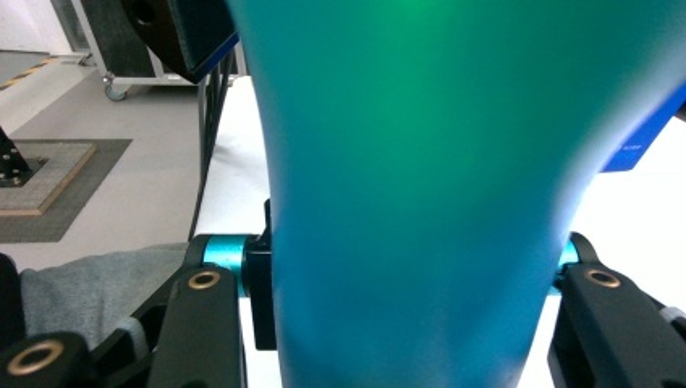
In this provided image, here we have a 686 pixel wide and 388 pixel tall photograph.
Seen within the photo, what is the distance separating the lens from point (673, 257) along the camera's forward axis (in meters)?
0.244

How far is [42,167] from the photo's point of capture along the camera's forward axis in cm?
147.4

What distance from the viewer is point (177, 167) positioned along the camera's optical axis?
4.964ft

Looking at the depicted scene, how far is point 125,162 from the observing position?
151.9 cm

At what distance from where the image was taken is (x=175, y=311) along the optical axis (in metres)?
0.061

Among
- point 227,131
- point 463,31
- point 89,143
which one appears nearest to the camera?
point 463,31

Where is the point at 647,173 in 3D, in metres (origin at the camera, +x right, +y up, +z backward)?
(0.287, 0.019, -0.327)

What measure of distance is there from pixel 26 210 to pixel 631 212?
5.530ft

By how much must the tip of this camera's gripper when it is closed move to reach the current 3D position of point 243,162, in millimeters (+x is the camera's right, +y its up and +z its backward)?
(-96, 34, -197)

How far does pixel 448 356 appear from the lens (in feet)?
0.215

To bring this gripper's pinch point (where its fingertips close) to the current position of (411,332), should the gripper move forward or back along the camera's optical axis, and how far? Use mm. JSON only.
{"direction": "back", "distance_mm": 50}

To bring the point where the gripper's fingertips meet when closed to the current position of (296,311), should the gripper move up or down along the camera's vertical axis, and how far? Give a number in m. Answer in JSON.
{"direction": "down", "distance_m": 0.017}

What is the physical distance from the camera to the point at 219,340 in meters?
0.055

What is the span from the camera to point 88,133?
1689 millimetres

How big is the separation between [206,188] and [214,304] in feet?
0.774

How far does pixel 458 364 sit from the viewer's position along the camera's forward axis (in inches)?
2.63

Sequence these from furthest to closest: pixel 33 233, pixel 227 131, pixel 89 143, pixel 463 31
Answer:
1. pixel 89 143
2. pixel 33 233
3. pixel 227 131
4. pixel 463 31

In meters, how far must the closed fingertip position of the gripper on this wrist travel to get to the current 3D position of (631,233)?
0.257

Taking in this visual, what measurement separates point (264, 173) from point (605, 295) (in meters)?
0.262

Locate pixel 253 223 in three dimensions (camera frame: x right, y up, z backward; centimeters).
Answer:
(-6.4, -2.2, -25.2)

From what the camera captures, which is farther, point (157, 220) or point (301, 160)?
point (157, 220)

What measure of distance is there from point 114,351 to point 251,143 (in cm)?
28.6

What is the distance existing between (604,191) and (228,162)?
12.85 inches

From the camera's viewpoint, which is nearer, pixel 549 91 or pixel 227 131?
pixel 549 91

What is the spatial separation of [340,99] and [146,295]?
35.2 cm

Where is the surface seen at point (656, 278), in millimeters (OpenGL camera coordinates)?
(206, -56, -229)
